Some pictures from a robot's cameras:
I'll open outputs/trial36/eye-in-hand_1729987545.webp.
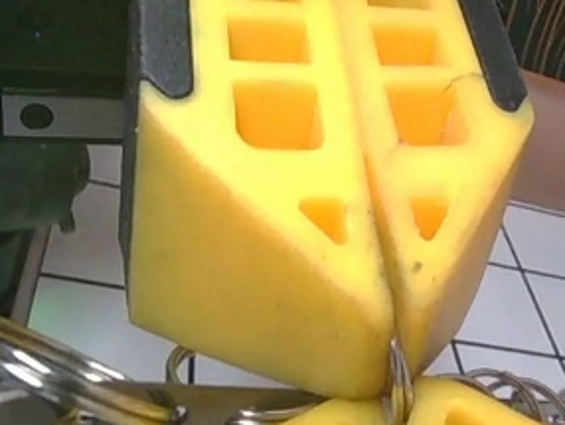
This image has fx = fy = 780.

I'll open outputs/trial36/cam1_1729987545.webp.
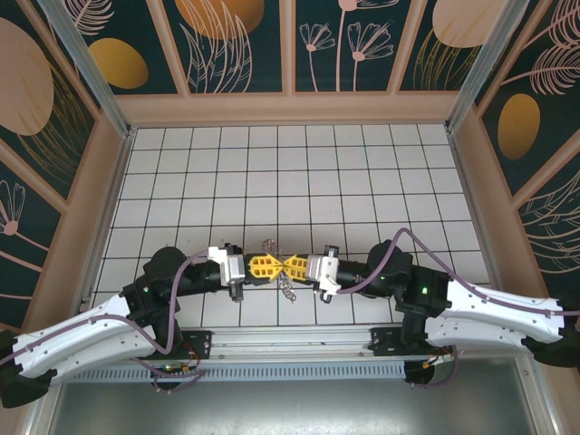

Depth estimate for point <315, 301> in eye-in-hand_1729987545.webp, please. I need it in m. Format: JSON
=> {"answer_m": 0.084}
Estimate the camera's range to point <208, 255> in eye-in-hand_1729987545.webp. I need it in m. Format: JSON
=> {"answer_m": 0.090}
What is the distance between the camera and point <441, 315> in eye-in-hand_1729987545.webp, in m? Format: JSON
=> {"answer_m": 0.087}
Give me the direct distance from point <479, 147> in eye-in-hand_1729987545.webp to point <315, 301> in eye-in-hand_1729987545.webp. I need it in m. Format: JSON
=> {"answer_m": 0.029}
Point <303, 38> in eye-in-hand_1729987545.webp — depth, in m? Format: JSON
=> {"answer_m": 0.100}
